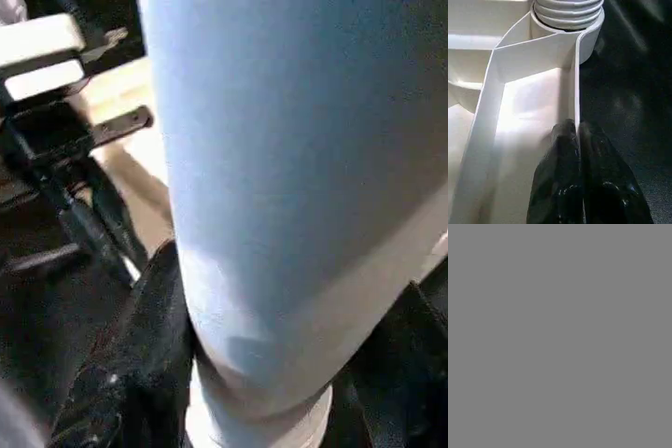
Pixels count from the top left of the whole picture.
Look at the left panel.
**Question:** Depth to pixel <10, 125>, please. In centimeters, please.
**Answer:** 20.1 cm.

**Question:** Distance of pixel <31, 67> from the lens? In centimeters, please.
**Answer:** 19.1 cm.

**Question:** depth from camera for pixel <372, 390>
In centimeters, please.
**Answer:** 7.9 cm.

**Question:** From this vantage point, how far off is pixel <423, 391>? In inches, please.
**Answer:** 2.5 in.

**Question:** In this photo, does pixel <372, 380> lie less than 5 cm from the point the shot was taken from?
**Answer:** No.

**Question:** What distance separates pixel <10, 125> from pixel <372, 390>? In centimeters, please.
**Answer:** 21.1 cm.

